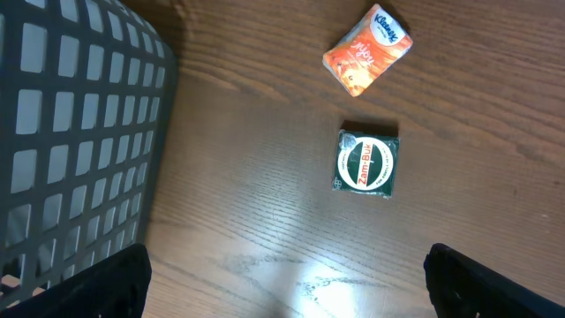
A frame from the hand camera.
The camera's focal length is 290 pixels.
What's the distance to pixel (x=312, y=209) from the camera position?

13.3 in

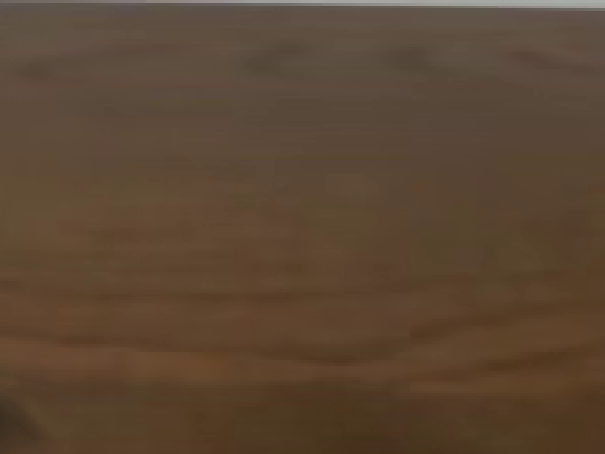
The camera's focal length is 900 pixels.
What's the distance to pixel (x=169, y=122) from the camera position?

18.6 in

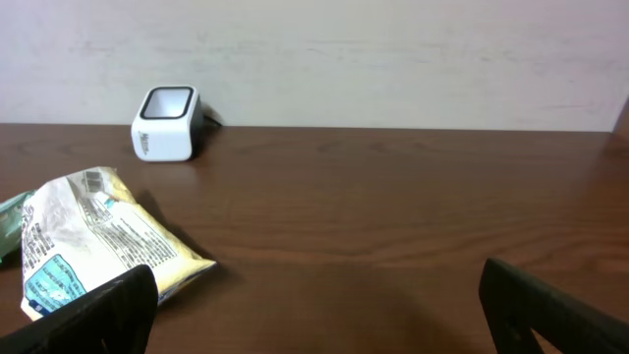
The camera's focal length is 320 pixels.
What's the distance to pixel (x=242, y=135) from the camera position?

23.1 in

